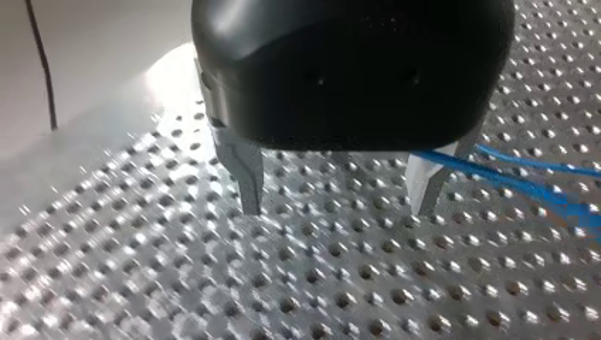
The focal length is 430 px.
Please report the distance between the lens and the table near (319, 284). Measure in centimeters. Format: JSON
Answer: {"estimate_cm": 22.5}
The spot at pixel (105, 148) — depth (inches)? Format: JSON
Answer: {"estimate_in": 11.6}
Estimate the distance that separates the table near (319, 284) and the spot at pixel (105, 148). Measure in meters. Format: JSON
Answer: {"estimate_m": 0.177}
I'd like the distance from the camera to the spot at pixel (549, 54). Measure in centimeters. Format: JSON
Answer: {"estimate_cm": 31.9}
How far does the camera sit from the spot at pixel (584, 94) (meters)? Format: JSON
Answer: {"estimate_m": 0.292}
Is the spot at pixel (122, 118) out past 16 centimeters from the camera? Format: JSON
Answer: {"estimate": true}
